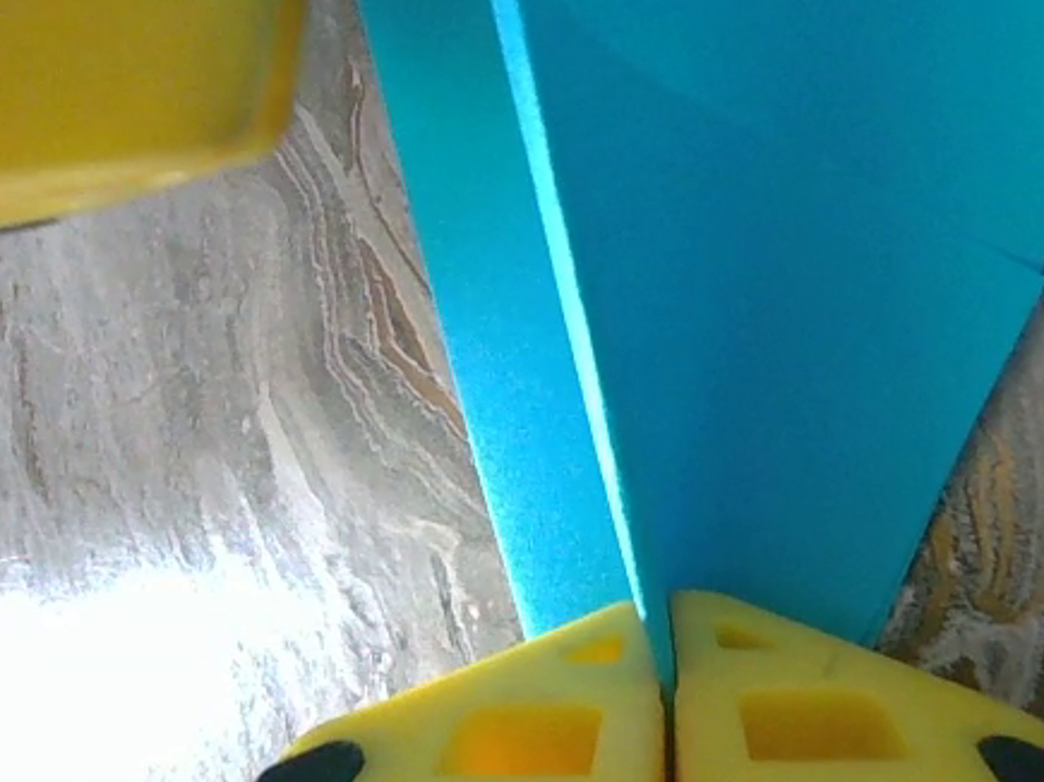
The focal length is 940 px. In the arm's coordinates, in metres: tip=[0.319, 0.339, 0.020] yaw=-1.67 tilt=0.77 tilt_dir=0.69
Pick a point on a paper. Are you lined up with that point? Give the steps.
Paper: at (831, 73)
Going straight down, the gripper lands at: (693, 632)
Gap right in the picture: about 0.023 m
Gap up in the picture: about 0.052 m
Picture right, in the arm's axes = (cos(yaw), sin(yaw)) = (cos(-1.67), sin(-1.67)) = (-0.099, -0.995)
Picture up, in the arm's axes = (-sin(yaw), cos(yaw)) = (0.995, -0.099)
Move = gap right * picture right + gap up * picture up = 0.023 * (-0.099, -0.995) + 0.052 * (0.995, -0.099) = (0.049, -0.028) m
New position = tip + move = (0.319, 0.339) + (0.049, -0.028) = (0.368, 0.311) m
Length of the move = sqrt(0.049^2 + (-0.028)^2) = 0.056 m
Lined up (within 0.02 m)? 0.056 >= 0.02, so no
